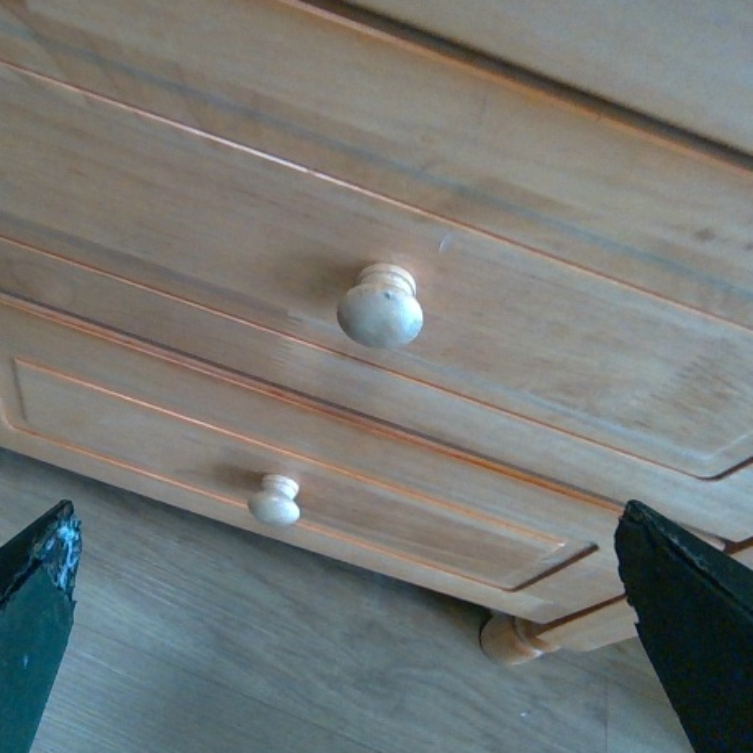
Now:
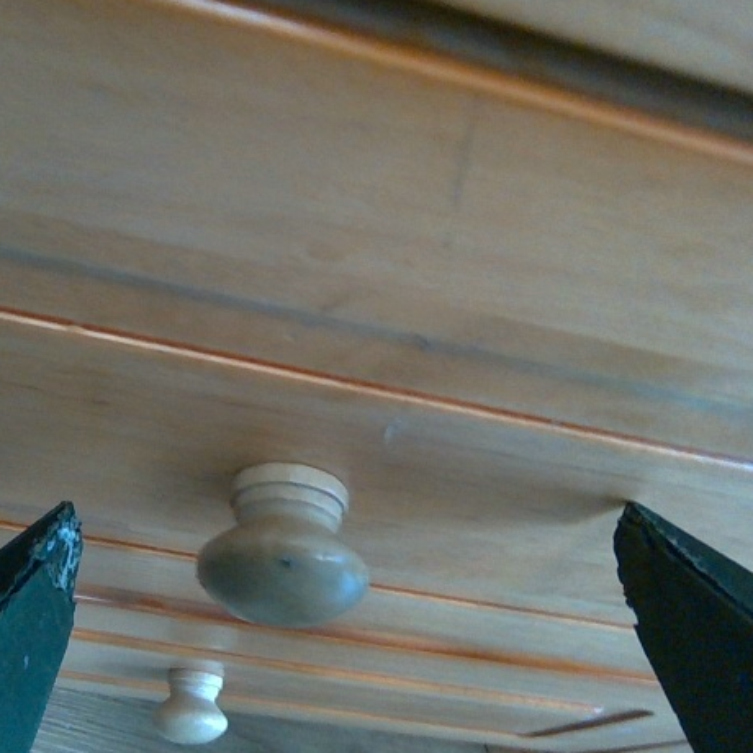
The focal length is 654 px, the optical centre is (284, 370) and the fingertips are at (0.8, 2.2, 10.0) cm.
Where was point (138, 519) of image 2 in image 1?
[296, 306]
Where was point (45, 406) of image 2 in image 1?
[278, 216]
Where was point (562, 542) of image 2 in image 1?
[528, 338]
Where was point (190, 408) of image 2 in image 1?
[349, 222]
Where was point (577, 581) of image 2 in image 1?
[537, 377]
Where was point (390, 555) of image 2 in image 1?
[432, 346]
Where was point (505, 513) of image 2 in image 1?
[497, 310]
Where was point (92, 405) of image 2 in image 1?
[303, 217]
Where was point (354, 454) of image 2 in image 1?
[423, 259]
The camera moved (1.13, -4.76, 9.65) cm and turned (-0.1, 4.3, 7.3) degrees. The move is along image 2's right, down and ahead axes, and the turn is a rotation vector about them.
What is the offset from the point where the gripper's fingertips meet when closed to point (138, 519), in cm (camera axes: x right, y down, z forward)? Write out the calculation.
Match in image 1: (296, 306)
Lens distortion: small
Without the rotation = (296, 306) rotated by (0.1, -4.3, -7.3) degrees = (239, 307)
Parallax in y = 307 − 519 = -212 px
Pixels from centre = 307 − 370 = -63 px
Depth = (focal length × move down − pixels from centre × move ahead) ÷ parallax = (654 × (-4.76) − (-63) × 9.65) ÷ (-212) = (-3113.04 − (-607.95)) ÷ (-212) = -2505.09 ÷ (-212) = 11.8 cm
Right of the camera = (x − centre x) × depth ÷ focal length = (138 − 284) × 11.8 ÷ 654 = -2.6 cm
Down from the camera = (y − centre y) × depth ÷ focal length = (519 − 370) × 11.8 ÷ 654 = 2.7 cm
Offset = (right, down, depth) − fingertips = (-2.6, 2.7, 11.8) − (0.8, 2.2, 10.0) = (-3.4, 0.5, 1.8) cm
If I closed now, would that point be between the fingertips? maybe
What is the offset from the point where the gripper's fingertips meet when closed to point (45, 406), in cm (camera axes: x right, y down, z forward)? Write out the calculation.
Match in image 1: (278, 216)
Lens distortion: small
Without the rotation = (278, 216) rotated by (0.1, -4.3, -7.3) degrees = (209, 219)
Parallax in y = 219 − 406 = -187 px
Pixels from centre = 219 − 370 = -151 px
Depth = (focal length × move down − pixels from centre × move ahead) ÷ parallax = (654 × (-4.76) − (-151) × 9.65) ÷ (-187) = (-3113.04 − (-1457.15)) ÷ (-187) = -1655.89 ÷ (-187) = 8.9 cm
Right of the camera = (x − centre x) × depth ÷ focal length = (45 − 284) × 8.9 ÷ 654 = -3.3 cm
Down from the camera = (y − centre y) × depth ÷ focal length = (406 − 370) × 8.9 ÷ 654 = 0.5 cm
Offset = (right, down, depth) − fingertips = (-3.3, 0.5, 8.9) − (0.8, 2.2, 10.0) = (-4.1, -1.7, -1.1) cm
If I closed now, would that point be between the fingertips? no
